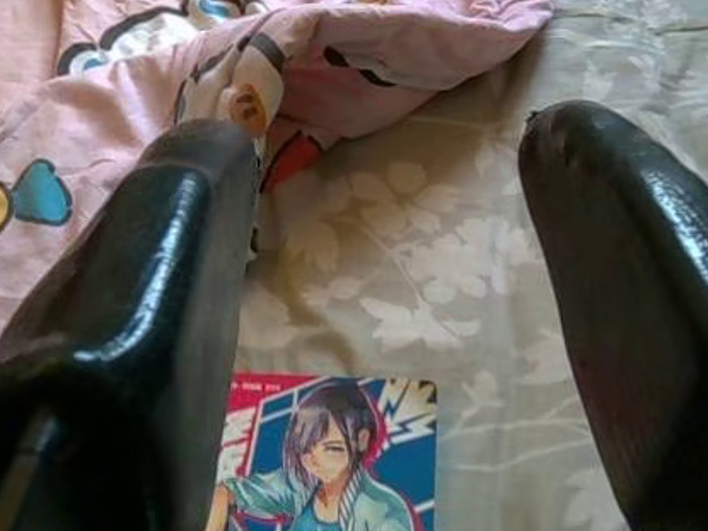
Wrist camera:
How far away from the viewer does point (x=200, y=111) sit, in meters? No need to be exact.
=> Estimated at 0.42 meters.
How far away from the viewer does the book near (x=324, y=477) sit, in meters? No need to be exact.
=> Estimated at 0.35 meters.
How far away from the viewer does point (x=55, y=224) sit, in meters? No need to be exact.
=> Estimated at 0.41 meters.
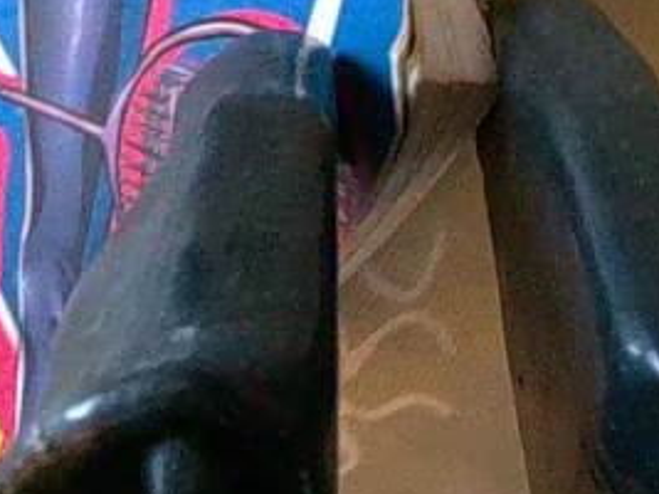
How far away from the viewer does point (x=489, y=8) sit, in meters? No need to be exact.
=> Estimated at 0.09 meters.
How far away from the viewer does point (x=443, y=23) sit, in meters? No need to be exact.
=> Estimated at 0.09 meters.
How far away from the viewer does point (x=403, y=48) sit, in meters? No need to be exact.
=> Estimated at 0.09 meters.
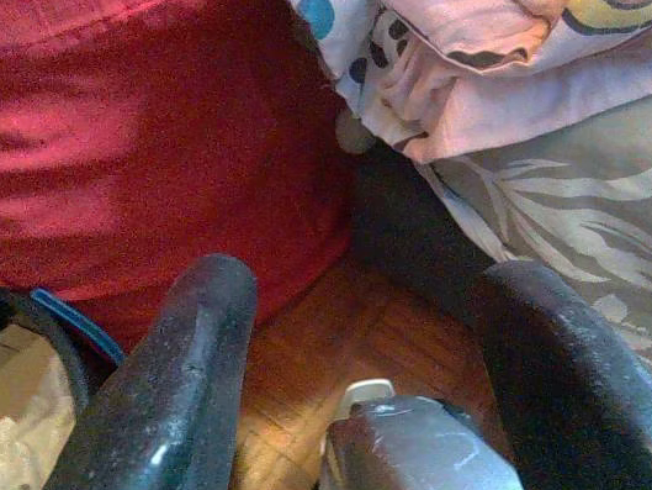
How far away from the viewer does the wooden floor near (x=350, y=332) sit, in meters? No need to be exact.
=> Estimated at 0.65 meters.
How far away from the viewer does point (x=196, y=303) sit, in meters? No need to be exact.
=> Estimated at 0.08 meters.
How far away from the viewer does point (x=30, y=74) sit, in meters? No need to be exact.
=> Estimated at 0.27 meters.
